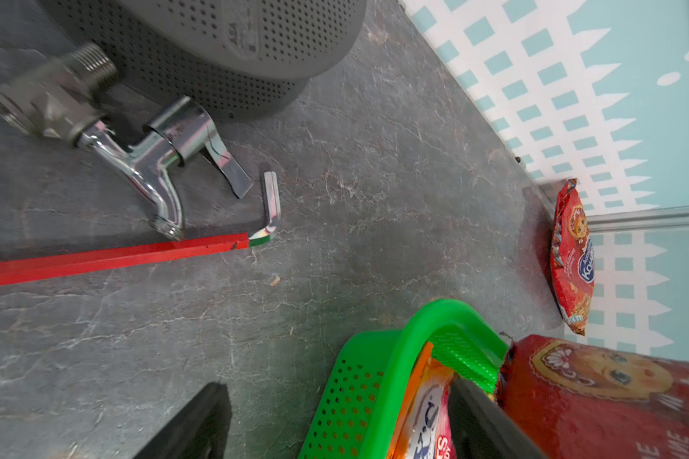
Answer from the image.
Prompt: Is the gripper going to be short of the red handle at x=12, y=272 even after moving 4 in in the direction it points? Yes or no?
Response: No.

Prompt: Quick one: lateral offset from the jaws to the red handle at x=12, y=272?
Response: 148 mm to the left.

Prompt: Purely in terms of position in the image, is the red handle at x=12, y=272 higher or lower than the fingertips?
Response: Higher.

